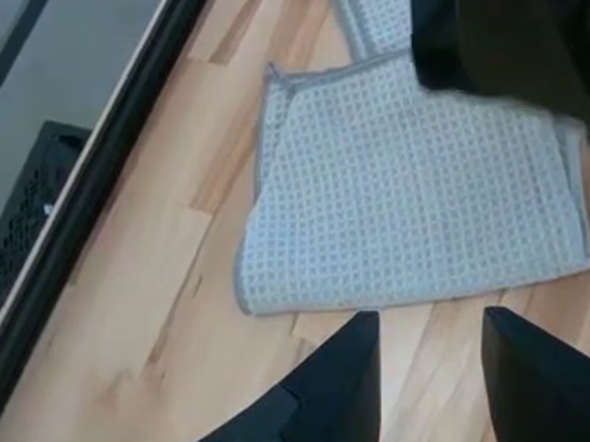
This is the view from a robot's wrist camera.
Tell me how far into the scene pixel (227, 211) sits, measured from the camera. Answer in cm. Around 43.6 centimetres
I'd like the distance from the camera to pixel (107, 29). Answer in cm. Around 181.3 centimetres
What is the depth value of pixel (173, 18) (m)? Around 0.493 metres
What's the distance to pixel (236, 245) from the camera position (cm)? Around 42.4 centimetres
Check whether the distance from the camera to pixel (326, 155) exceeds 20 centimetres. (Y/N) Y
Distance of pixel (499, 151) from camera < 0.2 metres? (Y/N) N
